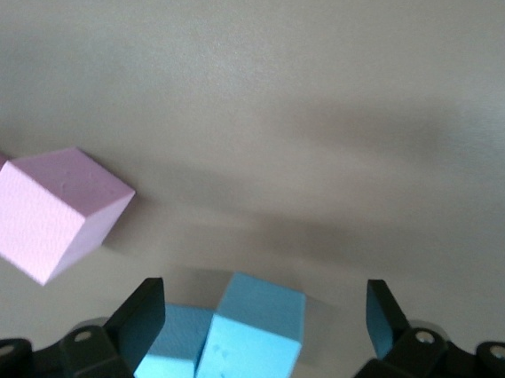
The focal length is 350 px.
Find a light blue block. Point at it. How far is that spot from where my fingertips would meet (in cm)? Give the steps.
Where the fingertips would meet: pixel (265, 298), depth ~ 16.4 cm
Light blue block: pixel (255, 337), depth ~ 22.3 cm
Forward = object depth - fingertip depth = 22.3 - 16.4 = 5.9 cm
Right of the fingertips ~ -1.0 cm
Down from the fingertips ~ 4.8 cm
Total distance = sqrt(forward**2 + right**2 + down**2) = sqrt(5.9**2 + (-1.0)**2 + 4.8**2) = 7.7 cm
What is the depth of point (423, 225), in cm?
25.8
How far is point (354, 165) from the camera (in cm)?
25.3
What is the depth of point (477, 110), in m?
0.238
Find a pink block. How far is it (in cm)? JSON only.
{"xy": [62, 202], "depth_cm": 21.3}
